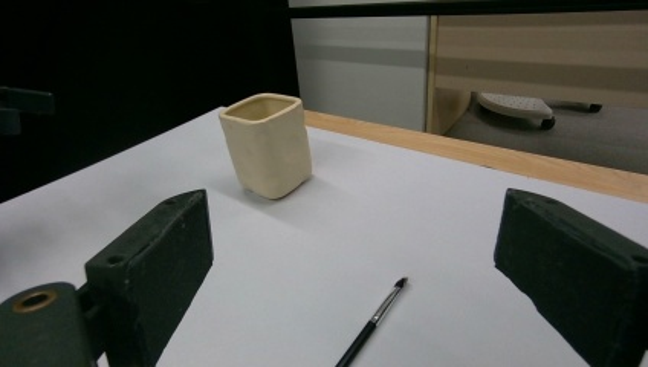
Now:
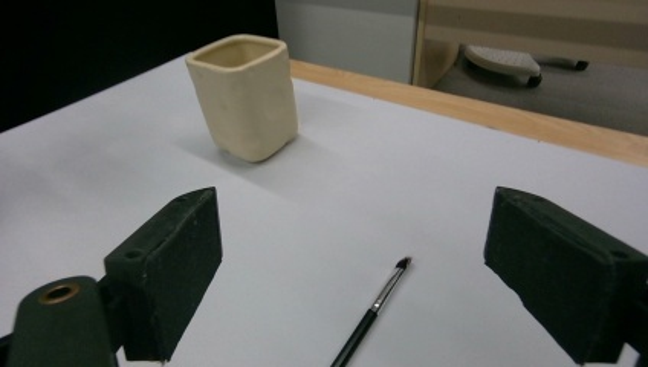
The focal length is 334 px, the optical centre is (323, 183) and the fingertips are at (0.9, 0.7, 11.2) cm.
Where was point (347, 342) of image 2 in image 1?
[347, 351]
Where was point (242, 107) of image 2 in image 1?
[264, 152]
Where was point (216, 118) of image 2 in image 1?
[242, 162]
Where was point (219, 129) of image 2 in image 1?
[244, 171]
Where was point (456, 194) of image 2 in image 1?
[453, 224]
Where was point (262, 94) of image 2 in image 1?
[280, 141]
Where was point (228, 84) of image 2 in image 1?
[252, 134]
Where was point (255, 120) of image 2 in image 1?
[275, 162]
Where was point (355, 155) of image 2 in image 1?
[362, 192]
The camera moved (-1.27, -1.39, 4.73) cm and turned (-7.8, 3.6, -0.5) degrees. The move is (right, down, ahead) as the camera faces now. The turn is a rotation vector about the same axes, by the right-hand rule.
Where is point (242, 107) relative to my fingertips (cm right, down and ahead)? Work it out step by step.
Same point in image 1: (264, 152)
Lens distortion: small
With the camera's turn undone = (264, 152) rotated by (7.8, -3.6, 0.5) degrees = (241, 104)
Shift in y = 104 − 107 = -3 px, too small to triangulate
Depth by eye ≈ 30.6 cm
Right of the camera = (x − centre x) × depth ÷ focal length = (242 − 323) × 30.6 ÷ 334 = -7.4 cm
Down from the camera = (y − centre y) × depth ÷ focal length = (107 − 183) × 30.6 ÷ 334 = -7.0 cm
From the fingertips = (right, down, depth) − fingertips = (-7.4, -7.0, 30.6) − (0.9, 0.7, 11.2) = (-8.3, -7.7, 19.4) cm
Between the fingers? no
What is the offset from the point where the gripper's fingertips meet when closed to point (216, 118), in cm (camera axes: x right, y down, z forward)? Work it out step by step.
Same point in image 1: (242, 162)
Lens distortion: small
With the camera's turn undone = (242, 162) rotated by (7.8, -3.6, 0.5) degrees = (218, 114)
Shift in y = 114 − 118 = -4 px, too small to triangulate
Depth by eye ≈ 33.5 cm
Right of the camera = (x − centre x) × depth ÷ focal length = (216 − 323) × 33.5 ÷ 334 = -10.7 cm
Down from the camera = (y − centre y) × depth ÷ focal length = (118 − 183) × 33.5 ÷ 334 = -6.5 cm
From the fingertips = (right, down, depth) − fingertips = (-10.7, -6.5, 33.5) − (0.9, 0.7, 11.2) = (-11.6, -7.2, 22.3) cm
Between the fingers? no
